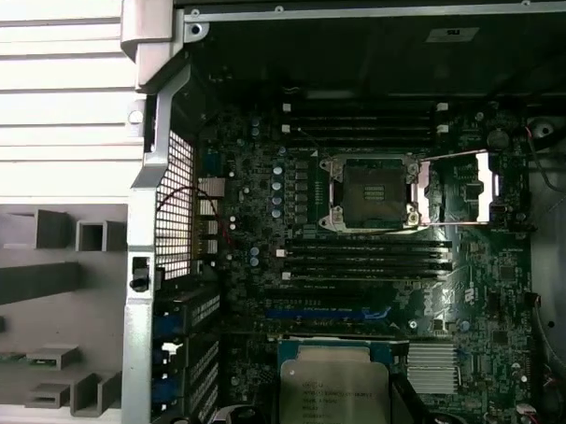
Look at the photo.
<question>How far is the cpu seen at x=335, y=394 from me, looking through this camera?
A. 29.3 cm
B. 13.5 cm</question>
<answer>B</answer>
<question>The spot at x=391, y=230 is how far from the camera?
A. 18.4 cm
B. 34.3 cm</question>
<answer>B</answer>
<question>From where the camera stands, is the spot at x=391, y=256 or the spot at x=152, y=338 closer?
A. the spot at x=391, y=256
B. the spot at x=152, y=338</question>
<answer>B</answer>
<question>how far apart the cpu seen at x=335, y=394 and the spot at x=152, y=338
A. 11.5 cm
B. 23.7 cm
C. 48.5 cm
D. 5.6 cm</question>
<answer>A</answer>
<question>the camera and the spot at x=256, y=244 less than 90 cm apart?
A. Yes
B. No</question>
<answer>A</answer>
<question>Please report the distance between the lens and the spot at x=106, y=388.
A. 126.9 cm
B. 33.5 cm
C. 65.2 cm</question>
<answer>B</answer>
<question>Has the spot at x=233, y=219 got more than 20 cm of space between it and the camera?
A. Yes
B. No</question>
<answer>A</answer>
